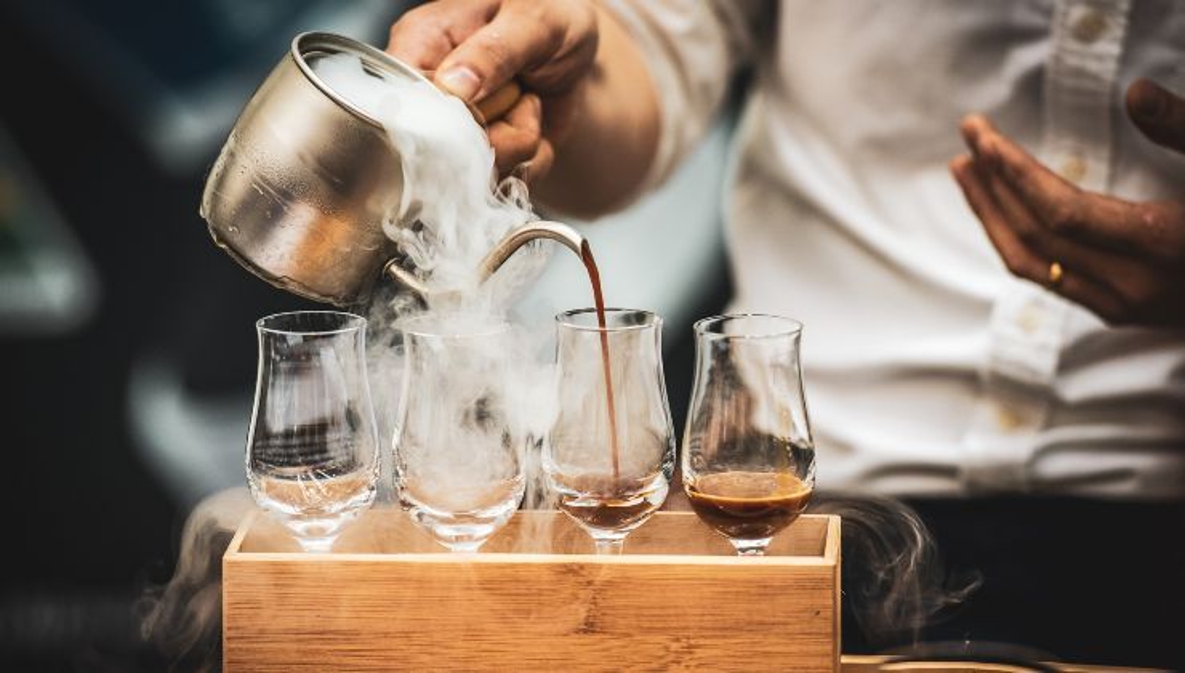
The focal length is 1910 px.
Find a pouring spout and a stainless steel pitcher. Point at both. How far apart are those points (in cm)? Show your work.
Pouring spout: at (527, 237), depth ≈ 93.9 cm
Stainless steel pitcher: at (322, 186), depth ≈ 93.9 cm
Difference across the image ≈ 10.4 cm
Depth difference = 93.9 - 93.9 = 0.0 cm
Distance = √(difference across the image² + depth difference²) = √(10.4² + 0.0²) = 10.4 cm
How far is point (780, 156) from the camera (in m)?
1.340
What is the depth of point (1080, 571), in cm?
119.7
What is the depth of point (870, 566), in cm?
110.3
